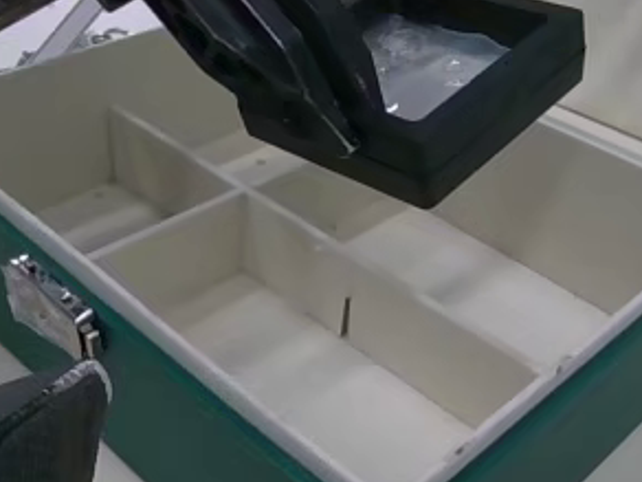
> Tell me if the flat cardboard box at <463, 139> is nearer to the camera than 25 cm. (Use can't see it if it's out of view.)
can't see it
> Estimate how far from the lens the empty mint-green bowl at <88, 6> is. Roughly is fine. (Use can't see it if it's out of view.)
can't see it
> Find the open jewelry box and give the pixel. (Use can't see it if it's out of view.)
<291, 439>
